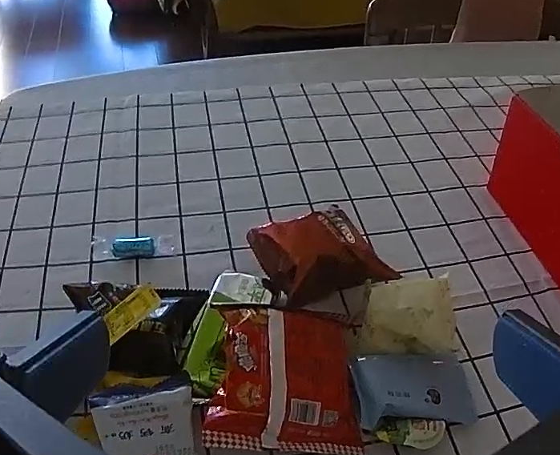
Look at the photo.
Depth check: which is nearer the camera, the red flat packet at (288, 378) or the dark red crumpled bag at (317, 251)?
I'd say the red flat packet.
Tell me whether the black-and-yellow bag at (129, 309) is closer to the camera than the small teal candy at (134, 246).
yes
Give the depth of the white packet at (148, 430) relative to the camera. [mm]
The depth is 331 mm.
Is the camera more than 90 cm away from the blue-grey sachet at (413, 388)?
no
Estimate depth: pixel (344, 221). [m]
Close to 0.443 m.
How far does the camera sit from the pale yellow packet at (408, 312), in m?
Estimated at 0.386 m.
